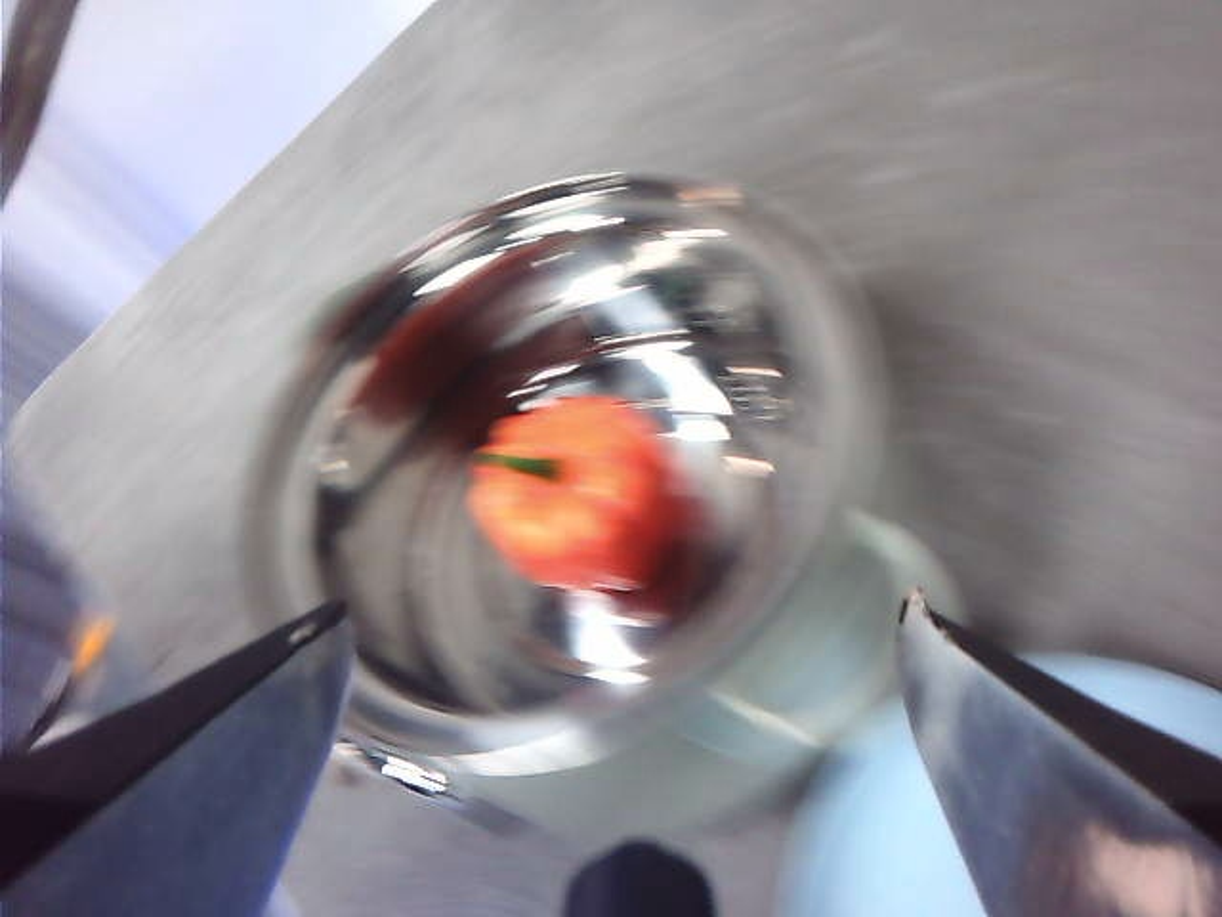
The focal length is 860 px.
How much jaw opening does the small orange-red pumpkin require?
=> 84 millimeters.
